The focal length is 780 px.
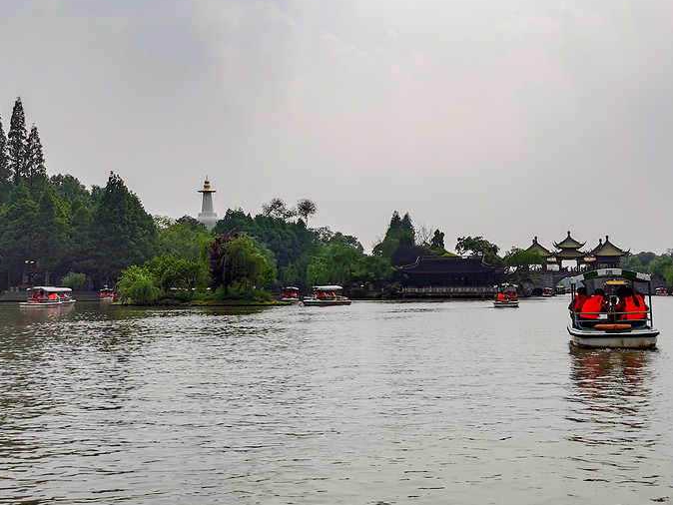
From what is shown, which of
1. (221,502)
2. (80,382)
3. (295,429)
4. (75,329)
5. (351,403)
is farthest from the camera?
(75,329)

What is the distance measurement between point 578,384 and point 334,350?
14377 mm

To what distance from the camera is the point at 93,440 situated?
14.7 meters

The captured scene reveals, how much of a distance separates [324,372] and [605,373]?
9414mm

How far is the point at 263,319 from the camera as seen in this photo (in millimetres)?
62312

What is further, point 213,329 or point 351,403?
point 213,329

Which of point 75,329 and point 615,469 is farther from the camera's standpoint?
point 75,329

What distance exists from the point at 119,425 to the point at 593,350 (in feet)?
77.4

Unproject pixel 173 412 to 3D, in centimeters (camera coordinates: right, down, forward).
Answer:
(-369, 365, 1789)

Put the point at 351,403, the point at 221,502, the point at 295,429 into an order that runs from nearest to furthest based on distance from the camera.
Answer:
the point at 221,502
the point at 295,429
the point at 351,403

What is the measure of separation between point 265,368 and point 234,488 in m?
16.3

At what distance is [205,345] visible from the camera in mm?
37002

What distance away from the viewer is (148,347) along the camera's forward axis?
117 feet

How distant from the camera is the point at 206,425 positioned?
16.2 m

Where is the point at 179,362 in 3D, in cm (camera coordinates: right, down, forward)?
(-582, 411, 2927)

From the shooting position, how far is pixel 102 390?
70.7 feet

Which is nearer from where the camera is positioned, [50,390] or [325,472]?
[325,472]

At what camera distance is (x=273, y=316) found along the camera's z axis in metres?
67.8

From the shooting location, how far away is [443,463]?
12491 mm

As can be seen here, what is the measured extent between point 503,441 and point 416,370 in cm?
1264

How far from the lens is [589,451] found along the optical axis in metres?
13.3

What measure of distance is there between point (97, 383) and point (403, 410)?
32.4ft

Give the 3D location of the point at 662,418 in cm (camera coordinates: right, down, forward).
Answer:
(709, 363, 1655)
